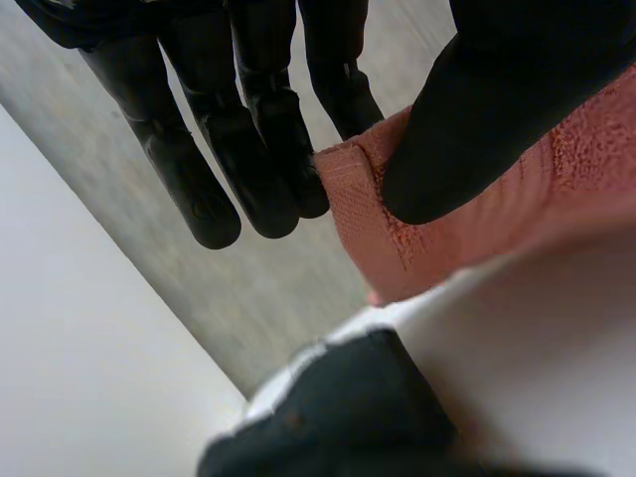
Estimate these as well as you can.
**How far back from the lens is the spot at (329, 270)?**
615 mm

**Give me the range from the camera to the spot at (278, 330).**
624 mm

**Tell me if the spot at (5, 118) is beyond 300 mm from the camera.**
yes

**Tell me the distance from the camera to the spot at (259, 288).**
614 mm

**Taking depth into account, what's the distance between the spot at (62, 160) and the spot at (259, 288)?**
358 mm

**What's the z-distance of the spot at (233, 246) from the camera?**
605 mm

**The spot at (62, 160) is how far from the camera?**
588 mm

